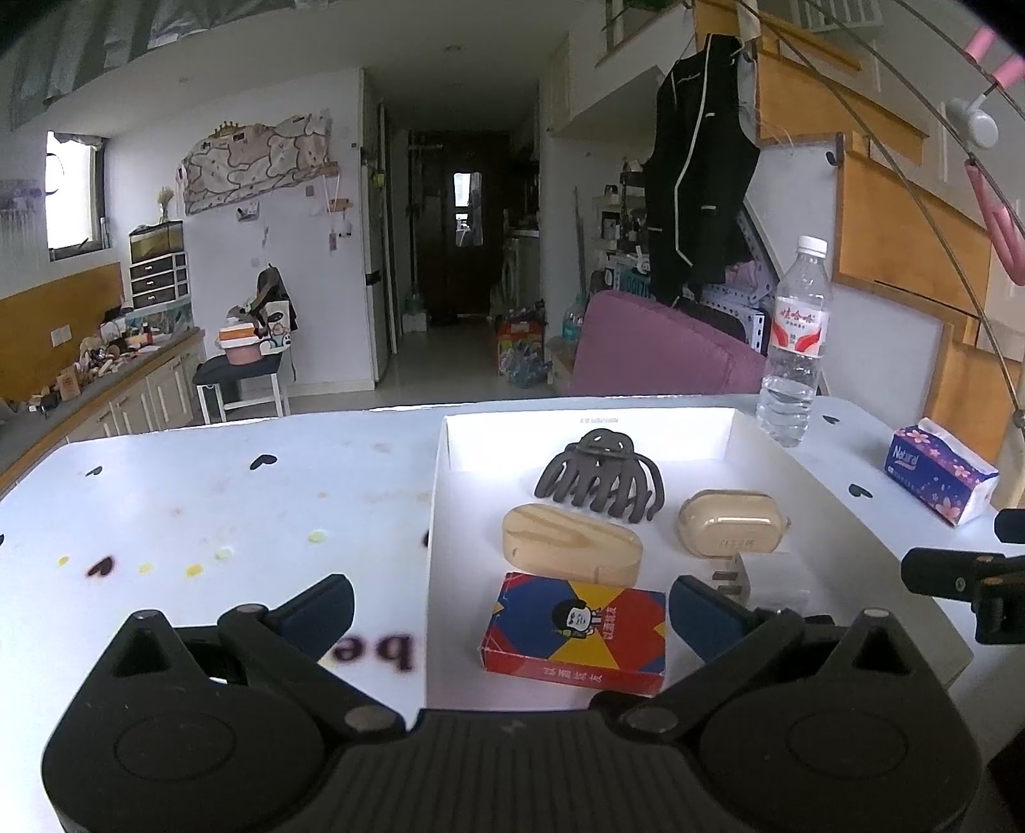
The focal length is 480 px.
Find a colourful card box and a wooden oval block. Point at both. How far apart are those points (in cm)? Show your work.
Colourful card box: pixel (573, 630), depth ≈ 22.7 cm
Wooden oval block: pixel (571, 545), depth ≈ 28.2 cm
Offset across the image ≈ 3.5 cm
Depth offset = 28.2 − 22.7 = 5.5 cm
Distance = √(offset across the image² + depth offset²) = √(3.5² + 5.5²) = 6.5 cm
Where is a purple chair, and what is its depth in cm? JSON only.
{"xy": [660, 356], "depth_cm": 92.9}
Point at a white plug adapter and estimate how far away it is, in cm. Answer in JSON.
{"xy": [769, 573], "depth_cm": 24.5}
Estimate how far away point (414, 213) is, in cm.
376.5
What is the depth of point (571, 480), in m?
0.341
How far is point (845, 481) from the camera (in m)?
0.388
